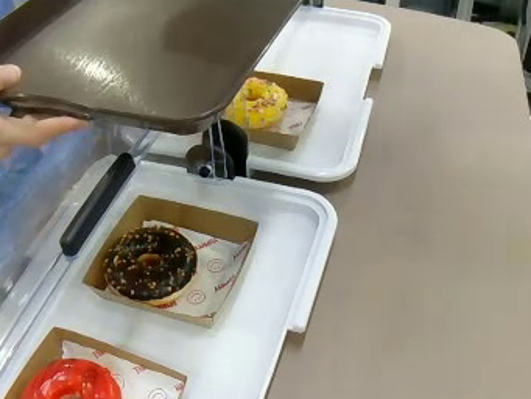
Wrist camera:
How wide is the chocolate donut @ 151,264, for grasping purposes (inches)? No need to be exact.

Roughly 4 in.

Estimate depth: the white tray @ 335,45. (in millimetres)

Roughly 862 mm.

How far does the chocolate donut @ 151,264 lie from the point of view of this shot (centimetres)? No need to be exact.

Roughly 54 cm.

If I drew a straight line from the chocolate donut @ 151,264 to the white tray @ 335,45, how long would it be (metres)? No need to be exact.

Roughly 0.53 m.

